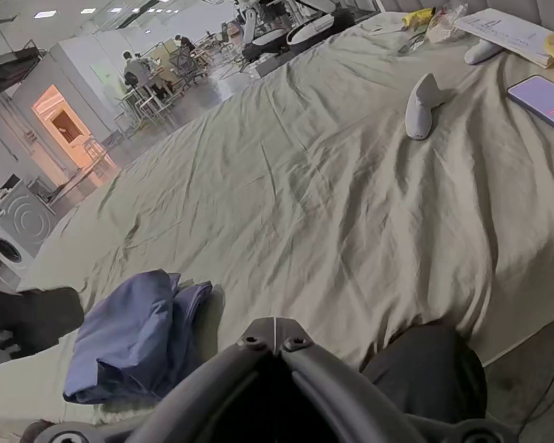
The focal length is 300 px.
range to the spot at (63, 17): 4897 mm
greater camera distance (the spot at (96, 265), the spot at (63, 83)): the spot at (63, 83)
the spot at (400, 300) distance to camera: 250 mm
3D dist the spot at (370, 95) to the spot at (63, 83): 7869 mm
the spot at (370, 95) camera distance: 540 mm
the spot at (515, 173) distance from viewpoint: 259 mm
